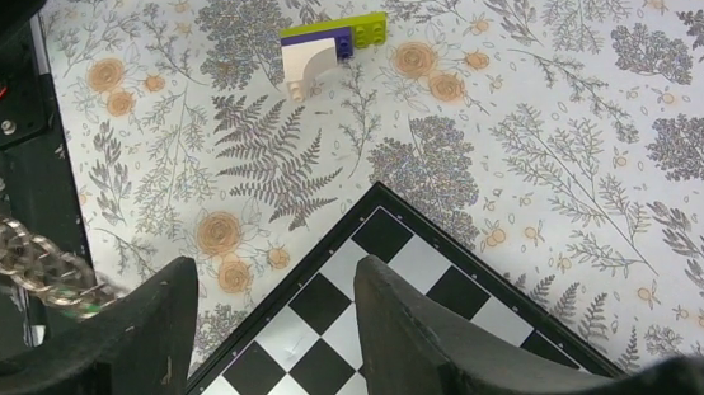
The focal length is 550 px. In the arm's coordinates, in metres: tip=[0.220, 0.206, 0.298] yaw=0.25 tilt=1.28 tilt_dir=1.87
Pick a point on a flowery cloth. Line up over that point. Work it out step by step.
Flowery cloth: at (575, 108)
Going straight down, the gripper lands at: (340, 371)
Gap right in the image ≈ 0.206 m
Gap up in the image ≈ 0.212 m
Image right, in the arm's axes = (cos(yaw), sin(yaw)) = (cos(0.25), sin(0.25)) = (0.969, 0.247)
Image up, in the arm's axes = (-sin(yaw), cos(yaw)) = (-0.247, 0.969)
Move = gap right × image right + gap up × image up = 0.206 × (0.969, 0.247) + 0.212 × (-0.247, 0.969) = (0.147, 0.256) m
Goal = tip + move = (0.220, 0.206) + (0.147, 0.256) = (0.367, 0.462) m
Length of the move = √(0.147² + 0.256²) = 0.295 m
Lined up before moving (within 0.02 m)? 0.295 ≥ 0.02, so no
